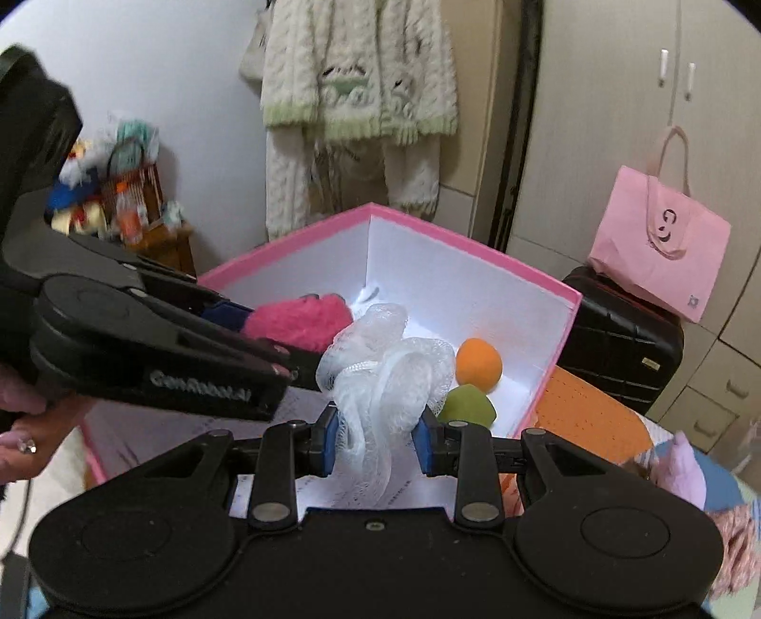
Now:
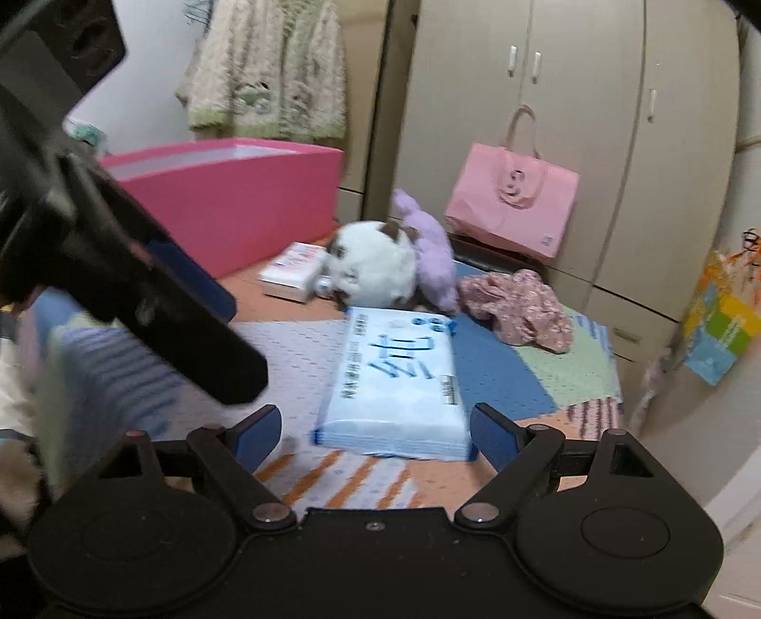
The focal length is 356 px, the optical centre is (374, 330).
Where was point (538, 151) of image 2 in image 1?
[689, 186]
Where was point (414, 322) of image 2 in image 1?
out of view
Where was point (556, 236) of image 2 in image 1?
[704, 298]
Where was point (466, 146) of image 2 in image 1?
[610, 163]
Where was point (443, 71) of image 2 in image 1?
[582, 67]
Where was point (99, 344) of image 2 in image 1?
out of view
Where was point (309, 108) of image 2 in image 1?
[412, 96]
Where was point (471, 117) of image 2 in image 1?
[615, 130]
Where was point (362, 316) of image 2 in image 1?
out of view
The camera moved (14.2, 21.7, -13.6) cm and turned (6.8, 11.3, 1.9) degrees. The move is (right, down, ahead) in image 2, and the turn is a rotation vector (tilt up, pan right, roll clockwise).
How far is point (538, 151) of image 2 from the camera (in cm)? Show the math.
Match in image 1: (689, 186)
Lens distortion: too large to triangulate
Depth ~ 84.4 cm
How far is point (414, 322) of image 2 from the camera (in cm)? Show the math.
Match in image 1: out of view, so can't triangulate
Depth ~ 25.0 cm
